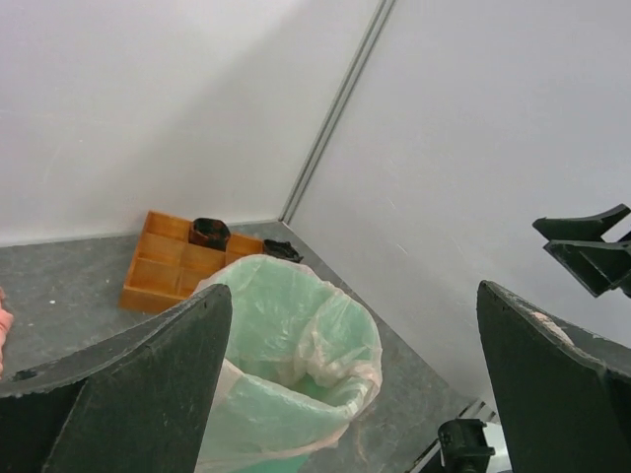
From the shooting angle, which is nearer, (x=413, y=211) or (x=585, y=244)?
(x=585, y=244)

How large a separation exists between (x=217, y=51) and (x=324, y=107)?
0.357 metres

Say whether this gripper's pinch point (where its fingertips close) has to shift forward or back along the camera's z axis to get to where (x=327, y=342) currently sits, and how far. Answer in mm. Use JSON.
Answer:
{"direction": "forward", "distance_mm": 418}

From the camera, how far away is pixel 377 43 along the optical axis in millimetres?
1052

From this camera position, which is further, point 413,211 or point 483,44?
point 413,211

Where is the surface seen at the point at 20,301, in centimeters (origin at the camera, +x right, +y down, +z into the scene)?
(-45.7, 10.1, 70.6)

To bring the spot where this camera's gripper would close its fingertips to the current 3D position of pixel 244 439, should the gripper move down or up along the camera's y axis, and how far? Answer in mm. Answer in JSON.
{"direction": "down", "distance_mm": 184}

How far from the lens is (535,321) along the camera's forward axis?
9.8 cm

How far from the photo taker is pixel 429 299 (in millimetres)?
1013

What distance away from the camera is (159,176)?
3.062 feet

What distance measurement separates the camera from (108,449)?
79mm

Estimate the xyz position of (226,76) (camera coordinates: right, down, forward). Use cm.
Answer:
(-17.9, -32.6, 88.7)

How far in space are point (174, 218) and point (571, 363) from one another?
3.183 ft

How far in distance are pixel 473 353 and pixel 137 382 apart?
0.979 metres

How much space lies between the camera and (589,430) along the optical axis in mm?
72

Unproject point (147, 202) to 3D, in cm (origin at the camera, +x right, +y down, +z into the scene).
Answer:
(-35.8, -7.3, 95.4)

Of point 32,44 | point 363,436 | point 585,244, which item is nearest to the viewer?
point 585,244

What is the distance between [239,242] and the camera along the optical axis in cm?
102.5

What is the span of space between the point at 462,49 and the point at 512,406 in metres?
0.958

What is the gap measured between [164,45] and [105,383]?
32.11 inches

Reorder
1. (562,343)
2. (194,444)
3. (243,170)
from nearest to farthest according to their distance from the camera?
(562,343) < (194,444) < (243,170)

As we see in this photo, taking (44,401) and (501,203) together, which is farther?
(501,203)

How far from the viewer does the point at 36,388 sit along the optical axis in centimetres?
6.8

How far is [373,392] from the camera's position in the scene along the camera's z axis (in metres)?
0.473

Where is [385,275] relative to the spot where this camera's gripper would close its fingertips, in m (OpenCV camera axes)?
(0.170, 0.081, 0.941)

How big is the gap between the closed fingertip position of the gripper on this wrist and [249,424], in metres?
0.330

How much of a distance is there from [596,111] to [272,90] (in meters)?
0.675
